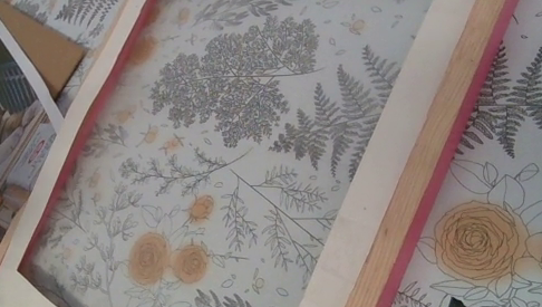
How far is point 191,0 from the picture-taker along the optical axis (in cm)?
43.6

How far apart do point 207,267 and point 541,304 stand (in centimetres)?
18.3

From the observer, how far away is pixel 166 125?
15.24 inches

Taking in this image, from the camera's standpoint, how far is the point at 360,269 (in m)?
0.24

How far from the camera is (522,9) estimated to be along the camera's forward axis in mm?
283

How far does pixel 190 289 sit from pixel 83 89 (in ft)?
0.78

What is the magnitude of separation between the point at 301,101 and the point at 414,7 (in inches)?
3.50

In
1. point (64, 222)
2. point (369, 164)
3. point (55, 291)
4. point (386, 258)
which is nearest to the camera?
point (386, 258)

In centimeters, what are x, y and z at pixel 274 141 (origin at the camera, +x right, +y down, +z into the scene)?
(0.1, -0.8, 32.7)

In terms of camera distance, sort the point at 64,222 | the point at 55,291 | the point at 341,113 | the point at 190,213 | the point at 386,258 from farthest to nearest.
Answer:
1. the point at 64,222
2. the point at 55,291
3. the point at 190,213
4. the point at 341,113
5. the point at 386,258

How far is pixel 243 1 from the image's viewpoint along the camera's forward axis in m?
0.40

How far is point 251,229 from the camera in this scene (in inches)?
12.15

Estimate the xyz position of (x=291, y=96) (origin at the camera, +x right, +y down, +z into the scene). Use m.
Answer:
(0.013, -0.039, 0.336)

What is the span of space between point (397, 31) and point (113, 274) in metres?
0.26

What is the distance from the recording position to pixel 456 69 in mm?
265

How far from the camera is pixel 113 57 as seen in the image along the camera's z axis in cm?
44.4

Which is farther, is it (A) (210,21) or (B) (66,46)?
(B) (66,46)

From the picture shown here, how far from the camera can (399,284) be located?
0.807ft

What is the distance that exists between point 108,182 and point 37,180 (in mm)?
91

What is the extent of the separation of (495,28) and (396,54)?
58mm

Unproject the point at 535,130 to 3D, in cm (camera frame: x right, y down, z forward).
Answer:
(12.8, -1.1, 25.4)

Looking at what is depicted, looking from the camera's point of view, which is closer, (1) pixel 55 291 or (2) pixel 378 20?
(2) pixel 378 20

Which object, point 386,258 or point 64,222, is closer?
point 386,258
